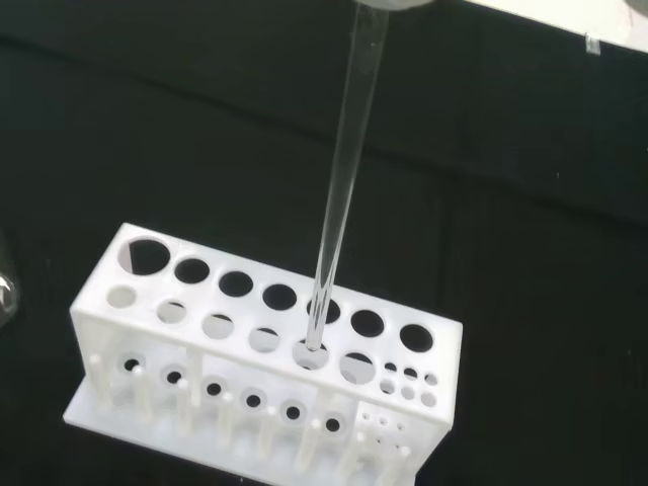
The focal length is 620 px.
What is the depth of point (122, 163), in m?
0.550
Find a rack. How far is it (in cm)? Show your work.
Position in the image: (254, 354)
Edges: (71, 315), (450, 429)
Apparent size = √((450 - 71)² + (429 - 315)²) = 396 px
Real size ≈ 22.7 cm
Distance = focal length × real size / apparent size = 620 × 22.7 / 396 = 35.5 cm
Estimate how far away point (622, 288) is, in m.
0.563
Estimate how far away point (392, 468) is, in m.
0.364
